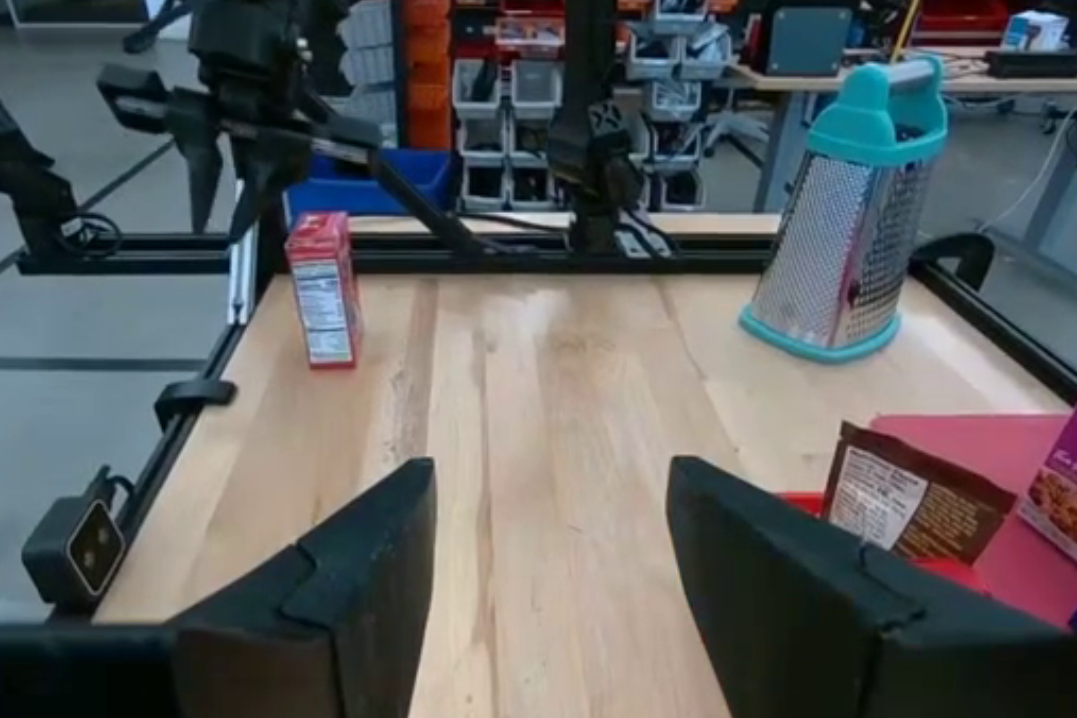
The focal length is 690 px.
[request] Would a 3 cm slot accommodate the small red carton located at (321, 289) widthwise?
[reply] no
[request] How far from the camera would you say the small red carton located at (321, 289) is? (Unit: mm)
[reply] 563 mm or so.
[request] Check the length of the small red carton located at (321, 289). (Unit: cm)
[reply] 13.4 cm, roughly.
